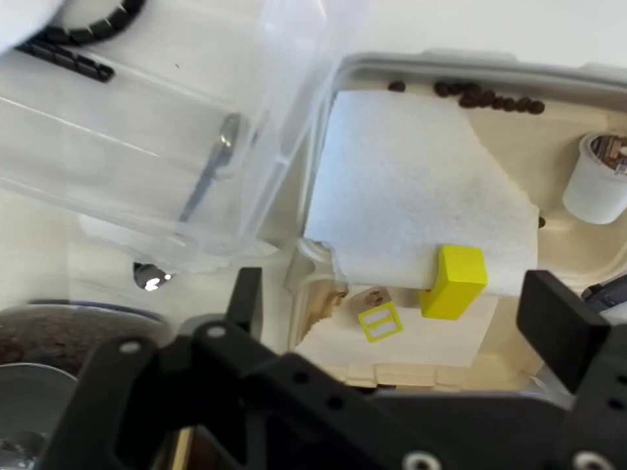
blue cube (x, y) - Blue cube not visible
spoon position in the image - 207,170
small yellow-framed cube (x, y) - 381,321
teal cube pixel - Not in this picture
